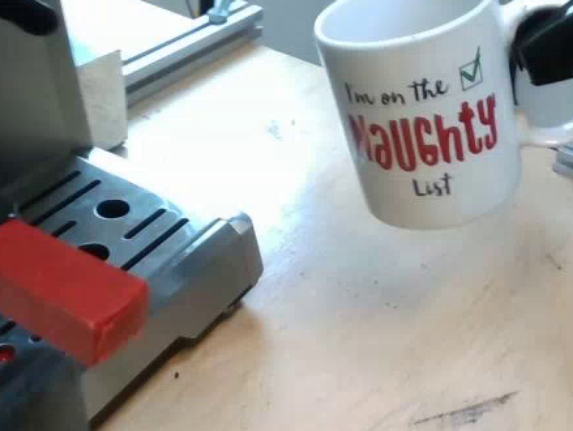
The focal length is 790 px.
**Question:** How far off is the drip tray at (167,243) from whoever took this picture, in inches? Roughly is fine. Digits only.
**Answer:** 17

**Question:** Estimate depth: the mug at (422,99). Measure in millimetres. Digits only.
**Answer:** 322

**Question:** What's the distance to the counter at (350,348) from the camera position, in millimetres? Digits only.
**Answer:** 463

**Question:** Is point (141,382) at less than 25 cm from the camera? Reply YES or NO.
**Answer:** NO

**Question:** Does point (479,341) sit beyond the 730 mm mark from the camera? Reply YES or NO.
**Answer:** NO

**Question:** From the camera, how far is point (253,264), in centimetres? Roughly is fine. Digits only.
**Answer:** 48

